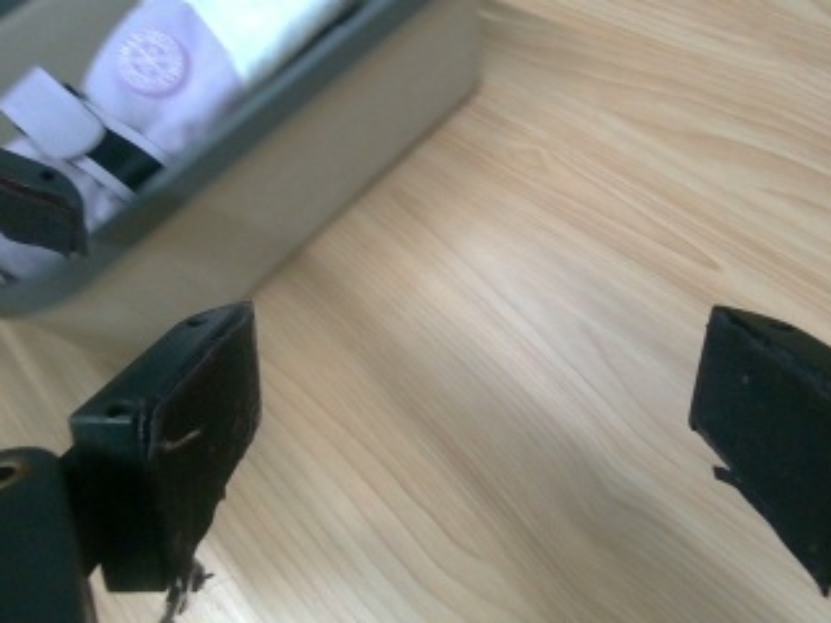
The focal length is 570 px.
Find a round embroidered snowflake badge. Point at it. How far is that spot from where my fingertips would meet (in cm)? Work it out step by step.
Where the fingertips would meet: pixel (464, 344), depth ≈ 11.2 cm
Round embroidered snowflake badge: pixel (151, 53), depth ≈ 25.1 cm
Forward = object depth - fingertip depth = 25.1 - 11.2 = 13.9 cm
Right of the fingertips ≈ -12.9 cm
Down from the fingertips ≈ -12.2 cm
Straight-line distance = √(forward² + right² + down²) = √(13.9² + (-12.9)² + (-12.2)²) = 22.5 cm
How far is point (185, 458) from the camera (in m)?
0.07
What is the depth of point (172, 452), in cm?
6.7
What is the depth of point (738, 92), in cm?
28.1
